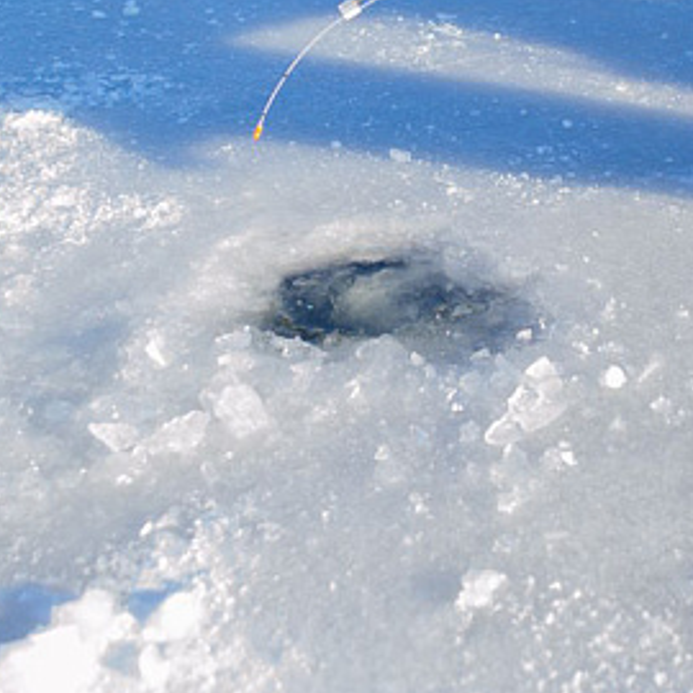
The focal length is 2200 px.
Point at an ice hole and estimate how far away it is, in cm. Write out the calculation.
Pixel: (399, 306)
Endpoints: (275, 296), (530, 316)
Size in the image = sqrt((530 - 275)^2 + (316 - 296)^2) = 256 px
Actual size: about 16.5 cm
Depth = focal length * actual size / size in the image = 2200 * 16.5 / 256 = 141.8 cm
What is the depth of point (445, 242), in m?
1.504
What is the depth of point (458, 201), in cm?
156.6
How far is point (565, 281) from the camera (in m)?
1.444
